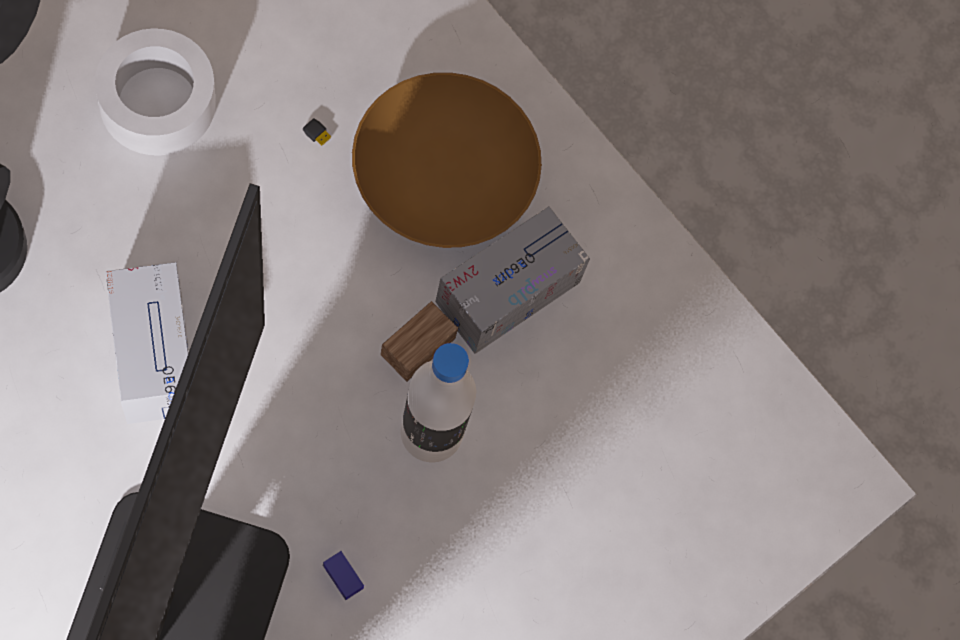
Prompt: Which is farther away in this picture, pixel <943, 302> or the bowl near <446, 160>?
Response: pixel <943, 302>

Prompt: Depth reading at the bottle near <438, 405>, in feet?
Response: 5.5 feet

Prompt: camera to the block near <343, 575> distance pls
In feet, please.
Response: 5.8 feet

Prompt: Figure out whether pixel <694, 294> or pixel <834, 194> is nearer the camera.
Response: pixel <694, 294>

Prompt: What's the distance from my viewpoint to pixel <229, 462>, in feet?
Response: 5.9 feet

Prompt: Depth to pixel <141, 361>, please. In feet, please.
Response: 5.7 feet

Prompt: What's the distance to pixel <169, 221> from the camera position, in feet?
Response: 6.2 feet

Prompt: From where this photo was taken, how far away is pixel <34, 384>, in feet?
Response: 5.9 feet

